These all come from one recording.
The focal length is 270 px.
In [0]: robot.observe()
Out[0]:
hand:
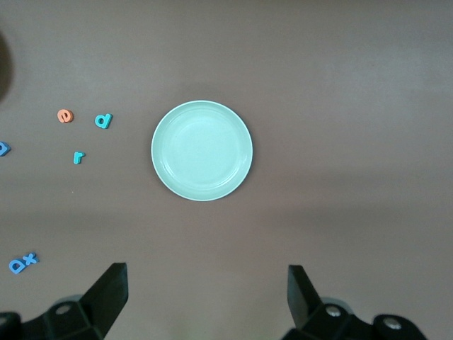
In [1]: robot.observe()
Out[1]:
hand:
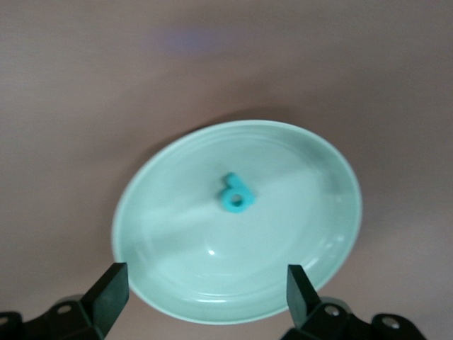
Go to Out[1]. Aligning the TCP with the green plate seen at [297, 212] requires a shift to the right.
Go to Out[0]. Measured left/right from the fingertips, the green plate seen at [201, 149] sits 40 mm to the left.
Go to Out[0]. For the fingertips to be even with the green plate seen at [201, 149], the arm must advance 404 mm.
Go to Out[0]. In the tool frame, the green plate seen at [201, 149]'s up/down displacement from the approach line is 57 mm up.
